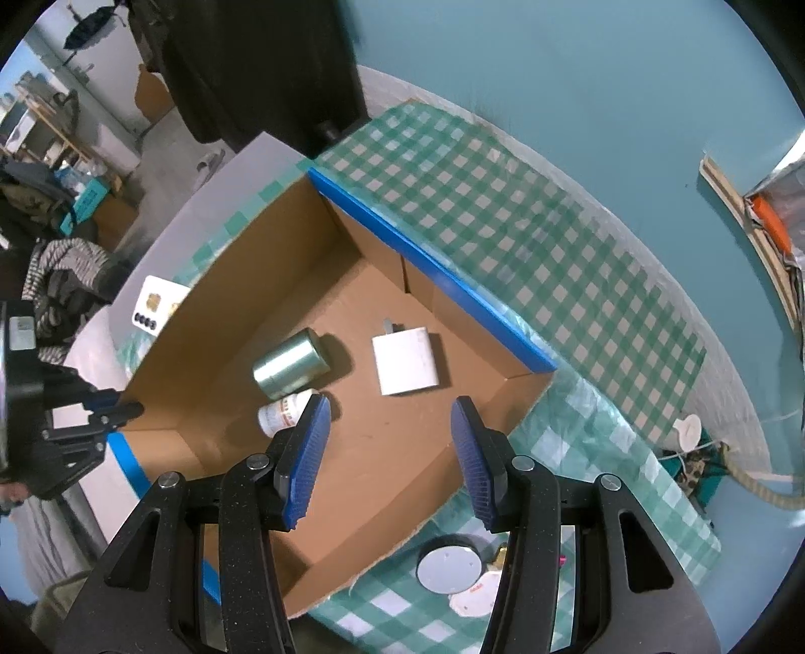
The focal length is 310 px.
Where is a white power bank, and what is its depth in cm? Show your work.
Position in the image: (403, 355)
Endpoints: (398, 331), (410, 390)
Apparent size = √((410 − 398)² + (390 − 331)²) = 60 px
Real size ≈ 5.0 cm
Depth = focal length × real size / apparent size = 310 × 5.0 / 60 = 25.8 cm
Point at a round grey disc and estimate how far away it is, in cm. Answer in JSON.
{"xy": [451, 568], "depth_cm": 20.8}
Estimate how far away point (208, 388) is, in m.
0.297
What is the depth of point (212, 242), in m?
0.341
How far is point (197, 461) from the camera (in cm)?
27.8
